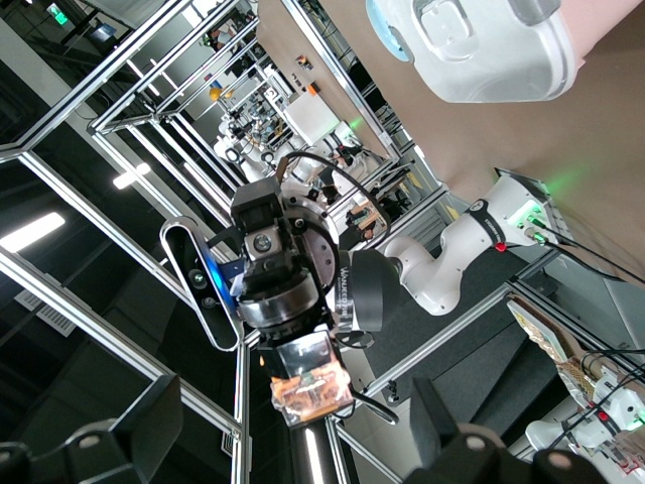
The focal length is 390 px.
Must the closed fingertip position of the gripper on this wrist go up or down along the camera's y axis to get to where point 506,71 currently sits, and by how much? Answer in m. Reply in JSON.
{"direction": "up", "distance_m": 0.251}

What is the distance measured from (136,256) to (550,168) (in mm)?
1439

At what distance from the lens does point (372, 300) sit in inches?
19.14

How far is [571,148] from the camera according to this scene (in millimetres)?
708

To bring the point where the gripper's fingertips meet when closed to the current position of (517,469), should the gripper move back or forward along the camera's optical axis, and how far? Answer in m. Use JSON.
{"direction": "back", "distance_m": 0.063}

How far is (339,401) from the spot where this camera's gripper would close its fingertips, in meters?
0.093

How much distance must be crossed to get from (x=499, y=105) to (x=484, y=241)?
325 millimetres

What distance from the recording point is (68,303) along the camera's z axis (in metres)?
1.040

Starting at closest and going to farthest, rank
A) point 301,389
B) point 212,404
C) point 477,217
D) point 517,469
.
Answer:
point 517,469, point 301,389, point 477,217, point 212,404

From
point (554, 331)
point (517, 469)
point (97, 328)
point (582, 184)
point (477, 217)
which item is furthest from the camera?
point (554, 331)

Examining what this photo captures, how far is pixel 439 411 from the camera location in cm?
12.1

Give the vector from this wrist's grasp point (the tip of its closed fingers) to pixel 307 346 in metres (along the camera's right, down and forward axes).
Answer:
(0.000, 0.002, 0.073)

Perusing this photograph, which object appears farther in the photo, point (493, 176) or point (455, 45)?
point (493, 176)

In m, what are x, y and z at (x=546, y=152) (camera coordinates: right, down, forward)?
(0.453, -0.186, 0.790)

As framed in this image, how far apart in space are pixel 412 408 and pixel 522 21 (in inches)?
14.68

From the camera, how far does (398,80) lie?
1.249 m

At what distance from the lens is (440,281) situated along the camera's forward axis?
0.971 metres

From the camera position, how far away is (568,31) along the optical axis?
349 millimetres

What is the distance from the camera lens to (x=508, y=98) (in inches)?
18.21

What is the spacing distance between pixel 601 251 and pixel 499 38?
68.6cm

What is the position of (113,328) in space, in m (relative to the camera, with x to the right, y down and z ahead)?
(-0.612, 0.245, 1.120)

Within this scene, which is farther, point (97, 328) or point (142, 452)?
point (97, 328)

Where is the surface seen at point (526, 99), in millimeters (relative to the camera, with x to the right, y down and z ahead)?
(226, -162, 433)

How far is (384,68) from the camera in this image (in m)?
1.289

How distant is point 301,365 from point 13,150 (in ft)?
5.063

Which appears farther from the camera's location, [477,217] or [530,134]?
[477,217]

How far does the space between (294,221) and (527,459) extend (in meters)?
0.270
